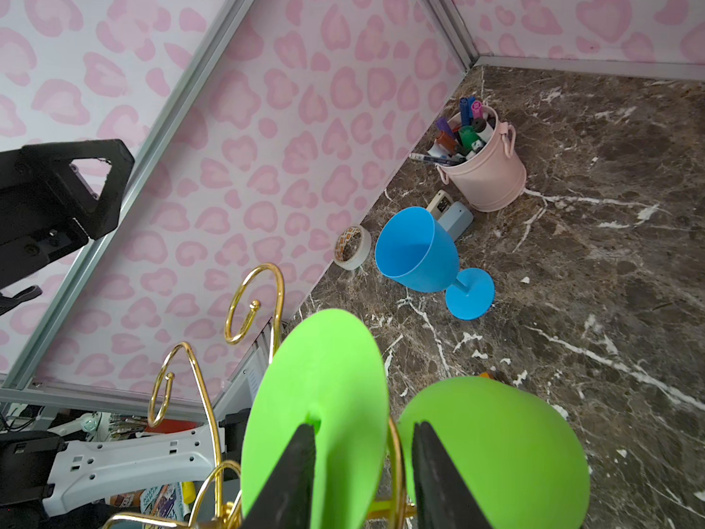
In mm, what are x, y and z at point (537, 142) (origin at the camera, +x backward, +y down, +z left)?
(-473, -173, -283)

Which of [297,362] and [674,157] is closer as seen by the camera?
[297,362]

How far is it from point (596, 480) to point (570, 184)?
32.1cm

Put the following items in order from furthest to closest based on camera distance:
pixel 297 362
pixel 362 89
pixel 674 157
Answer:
1. pixel 362 89
2. pixel 674 157
3. pixel 297 362

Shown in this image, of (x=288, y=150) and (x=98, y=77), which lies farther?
(x=288, y=150)

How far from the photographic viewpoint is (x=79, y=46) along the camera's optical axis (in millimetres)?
455

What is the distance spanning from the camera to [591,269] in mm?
365

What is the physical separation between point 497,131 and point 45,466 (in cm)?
67.2

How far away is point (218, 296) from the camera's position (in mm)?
733

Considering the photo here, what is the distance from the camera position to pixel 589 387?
12.91 inches

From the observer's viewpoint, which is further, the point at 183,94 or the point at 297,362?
the point at 183,94

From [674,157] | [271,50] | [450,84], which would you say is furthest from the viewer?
[450,84]

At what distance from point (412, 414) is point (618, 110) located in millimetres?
482

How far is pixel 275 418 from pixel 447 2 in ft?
2.411

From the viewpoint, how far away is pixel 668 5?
35.4 cm

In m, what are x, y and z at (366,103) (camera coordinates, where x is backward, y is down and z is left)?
(-0.658, -0.315, -0.031)

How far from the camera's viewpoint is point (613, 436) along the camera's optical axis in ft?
0.991

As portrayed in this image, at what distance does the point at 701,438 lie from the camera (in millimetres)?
264

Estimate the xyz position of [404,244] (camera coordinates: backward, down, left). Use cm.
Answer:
(-40.6, -2.4, -6.8)

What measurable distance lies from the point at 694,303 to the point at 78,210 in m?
0.525

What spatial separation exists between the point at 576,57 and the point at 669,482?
54.1 centimetres

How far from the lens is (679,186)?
336 mm

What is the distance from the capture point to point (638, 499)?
0.277 metres
